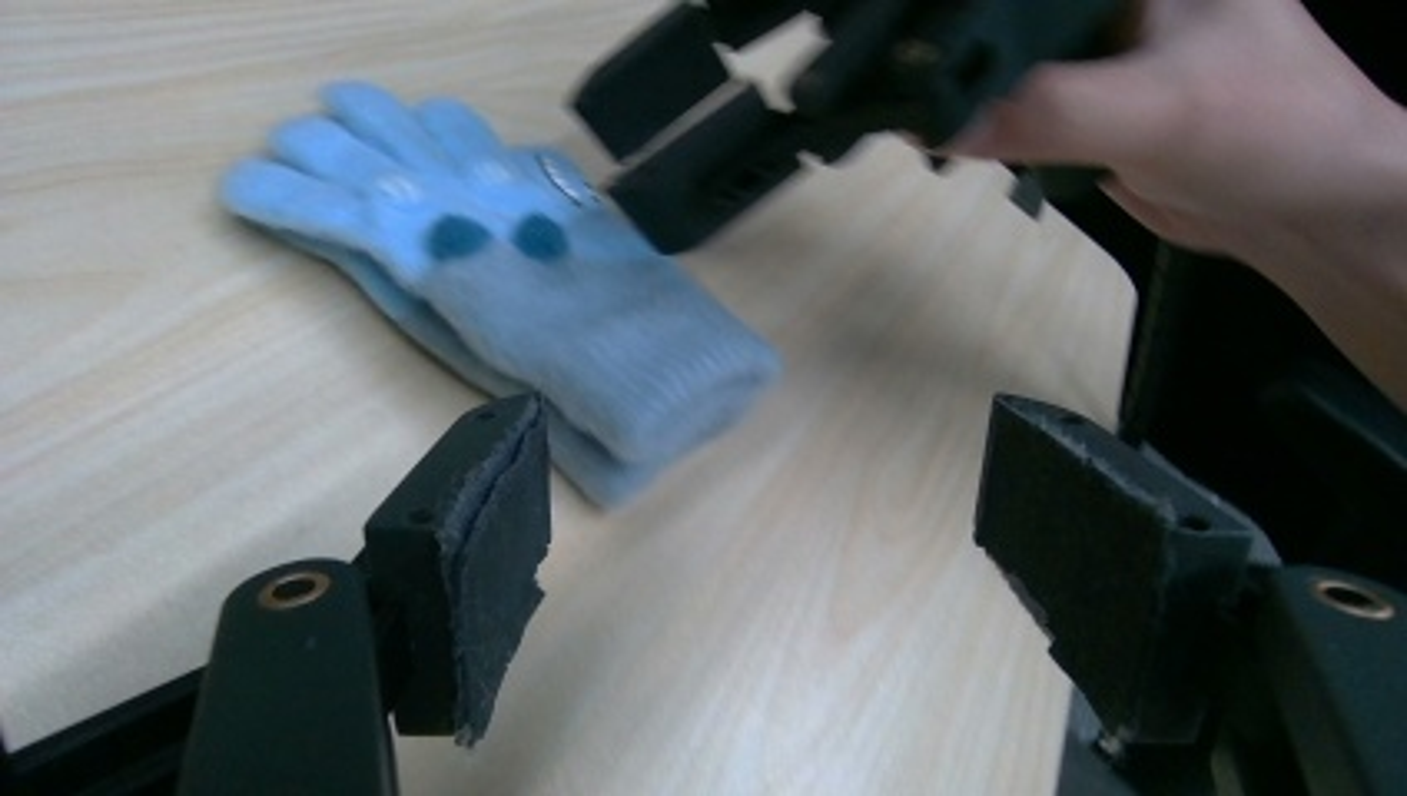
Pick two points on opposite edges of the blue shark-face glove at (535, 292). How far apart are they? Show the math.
Actual span ≈ 13.4 cm
Edge pixels: (315, 117), (712, 434)
Apparent span = √((712 - 315)² + (434 - 117)²) = 508 px
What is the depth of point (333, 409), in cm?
15.2
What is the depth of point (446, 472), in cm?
7.6
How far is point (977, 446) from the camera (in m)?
0.253
